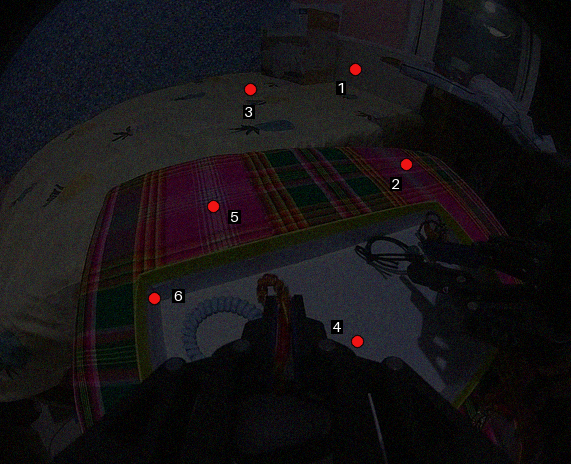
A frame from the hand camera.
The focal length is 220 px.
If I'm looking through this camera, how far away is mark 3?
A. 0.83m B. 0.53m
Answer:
A. 0.83m
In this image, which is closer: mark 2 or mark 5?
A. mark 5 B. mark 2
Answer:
A. mark 5
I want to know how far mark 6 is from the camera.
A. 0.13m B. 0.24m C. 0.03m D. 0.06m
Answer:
A. 0.13m
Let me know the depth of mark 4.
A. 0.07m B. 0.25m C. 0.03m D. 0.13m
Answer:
D. 0.13m
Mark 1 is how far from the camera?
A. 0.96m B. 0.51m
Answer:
A. 0.96m
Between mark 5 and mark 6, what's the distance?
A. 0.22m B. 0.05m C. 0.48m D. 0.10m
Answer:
D. 0.10m
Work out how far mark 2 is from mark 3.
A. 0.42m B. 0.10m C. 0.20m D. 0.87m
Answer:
D. 0.87m
